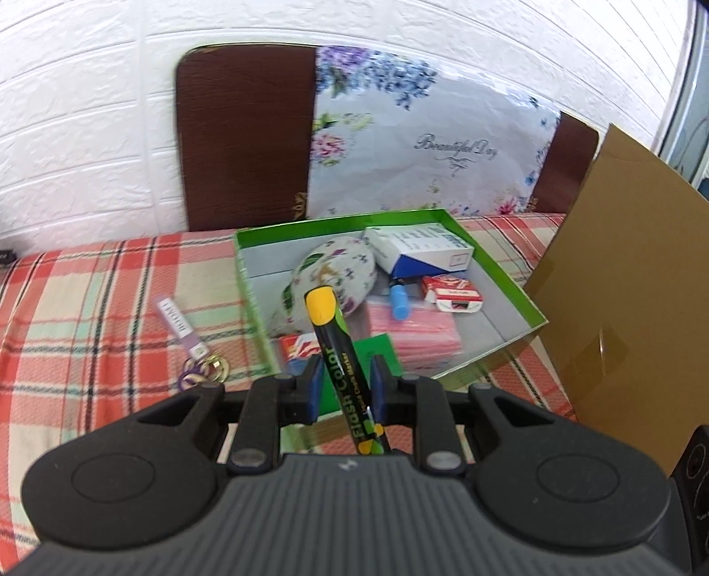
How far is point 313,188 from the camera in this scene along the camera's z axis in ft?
1.445

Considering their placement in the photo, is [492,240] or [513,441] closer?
[513,441]

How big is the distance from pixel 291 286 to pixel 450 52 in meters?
0.396

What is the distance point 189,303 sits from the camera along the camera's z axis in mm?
332

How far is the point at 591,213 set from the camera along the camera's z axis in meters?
0.287

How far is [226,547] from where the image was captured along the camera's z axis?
0.122 ft

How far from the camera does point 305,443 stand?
232mm

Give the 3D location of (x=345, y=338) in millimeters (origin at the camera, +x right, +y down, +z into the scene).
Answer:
(0, 23, 145)

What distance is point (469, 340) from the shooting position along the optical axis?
0.354 meters

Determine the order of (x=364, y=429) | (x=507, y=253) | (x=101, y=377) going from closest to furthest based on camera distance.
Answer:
(x=364, y=429) < (x=101, y=377) < (x=507, y=253)

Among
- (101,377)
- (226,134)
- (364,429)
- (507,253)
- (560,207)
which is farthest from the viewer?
(560,207)

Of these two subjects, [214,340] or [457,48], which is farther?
[457,48]

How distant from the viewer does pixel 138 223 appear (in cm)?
39.9

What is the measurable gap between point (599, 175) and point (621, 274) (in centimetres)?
11.0

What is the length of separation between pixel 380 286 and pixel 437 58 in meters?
0.335

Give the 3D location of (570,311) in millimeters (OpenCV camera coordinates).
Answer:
(262, 28, 324)

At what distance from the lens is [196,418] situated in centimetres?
7.2

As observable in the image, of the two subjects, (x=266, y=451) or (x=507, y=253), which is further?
(x=507, y=253)

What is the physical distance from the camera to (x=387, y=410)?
9.8 cm

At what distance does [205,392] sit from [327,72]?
37.5cm

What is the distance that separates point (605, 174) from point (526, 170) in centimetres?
31.9

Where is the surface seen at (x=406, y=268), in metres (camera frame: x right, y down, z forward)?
(0.064, -0.020, 0.349)

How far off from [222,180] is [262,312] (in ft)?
0.613
